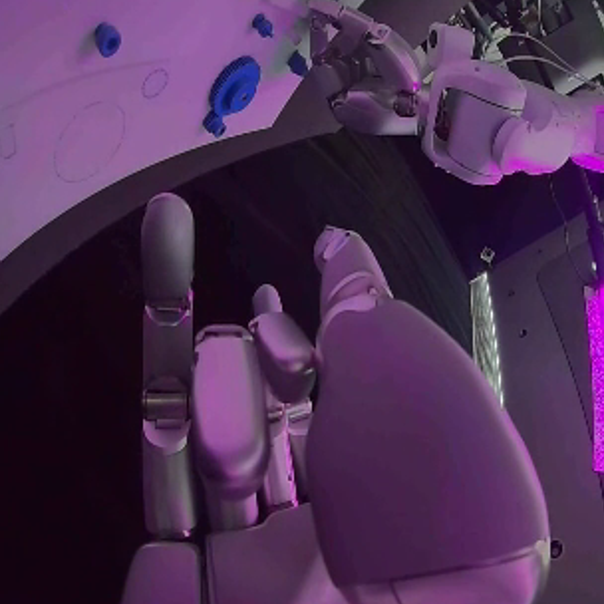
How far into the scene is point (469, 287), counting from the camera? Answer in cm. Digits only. 248.2
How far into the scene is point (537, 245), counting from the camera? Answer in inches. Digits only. 73.0
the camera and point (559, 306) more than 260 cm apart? No
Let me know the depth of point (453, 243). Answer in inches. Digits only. 94.8
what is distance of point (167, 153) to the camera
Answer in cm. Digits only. 27.6
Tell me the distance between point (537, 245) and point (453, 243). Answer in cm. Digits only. 84.3
